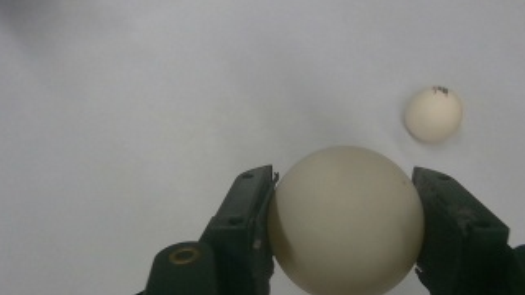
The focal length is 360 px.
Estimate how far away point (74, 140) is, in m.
0.24
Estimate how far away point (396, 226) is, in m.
0.08
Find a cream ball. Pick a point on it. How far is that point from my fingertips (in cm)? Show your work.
Where the fingertips would meet: at (334, 197), depth ≈ 11.2 cm
Cream ball: at (345, 223), depth ≈ 8.2 cm
Forward = object depth - fingertip depth = 8.2 - 11.2 = -3.0 cm
Right of the fingertips ≈ 0.0 cm
Down from the fingertips ≈ 0.4 cm
Total distance = √(forward² + right² + down²) = √((-3.0)² + 0.0² + 0.4²) = 3.0 cm
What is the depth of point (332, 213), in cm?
8.3
